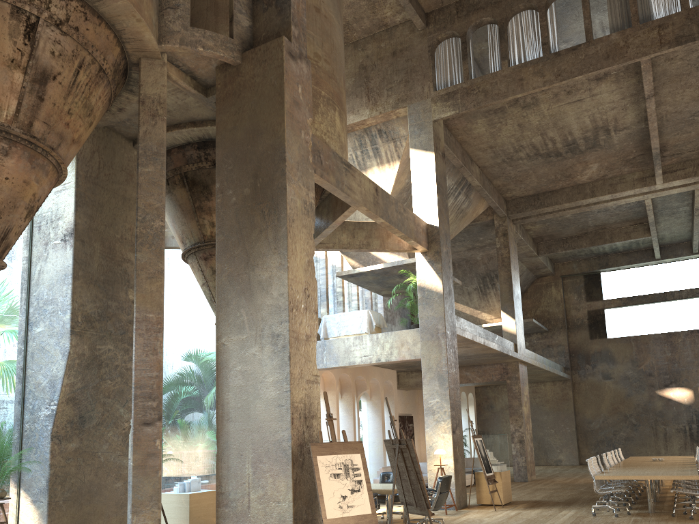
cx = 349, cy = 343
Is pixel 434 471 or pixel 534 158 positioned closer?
pixel 434 471

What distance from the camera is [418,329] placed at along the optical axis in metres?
13.9

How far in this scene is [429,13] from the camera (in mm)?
14314

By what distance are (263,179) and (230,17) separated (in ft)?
7.62

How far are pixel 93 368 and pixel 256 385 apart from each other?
3.15 meters

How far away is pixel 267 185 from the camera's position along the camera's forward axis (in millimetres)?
7192

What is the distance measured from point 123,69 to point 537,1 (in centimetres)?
971

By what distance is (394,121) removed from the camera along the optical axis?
587 inches

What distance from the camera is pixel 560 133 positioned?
1591cm

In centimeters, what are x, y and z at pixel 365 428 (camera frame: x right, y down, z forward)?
(157, 841, 5879)

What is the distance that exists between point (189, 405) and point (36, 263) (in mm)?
44916

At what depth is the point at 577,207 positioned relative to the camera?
19.9 m

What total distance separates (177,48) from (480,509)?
33.1 ft

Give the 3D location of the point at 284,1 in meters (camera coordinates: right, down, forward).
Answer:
(-0.83, -4.36, 7.66)

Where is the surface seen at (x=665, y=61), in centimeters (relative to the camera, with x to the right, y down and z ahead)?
(680, -608, 1292)

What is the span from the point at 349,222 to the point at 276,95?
6.12m

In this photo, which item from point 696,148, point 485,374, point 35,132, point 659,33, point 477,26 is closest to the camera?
point 35,132

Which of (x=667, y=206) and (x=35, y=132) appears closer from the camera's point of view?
(x=35, y=132)

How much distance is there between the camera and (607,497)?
11.0 meters

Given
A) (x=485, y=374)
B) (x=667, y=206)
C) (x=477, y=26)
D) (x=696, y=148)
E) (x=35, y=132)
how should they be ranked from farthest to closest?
(x=667, y=206)
(x=485, y=374)
(x=696, y=148)
(x=477, y=26)
(x=35, y=132)

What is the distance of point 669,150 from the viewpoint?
56.2ft

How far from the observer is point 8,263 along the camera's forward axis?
4208 cm

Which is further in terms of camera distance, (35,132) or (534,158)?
(534,158)
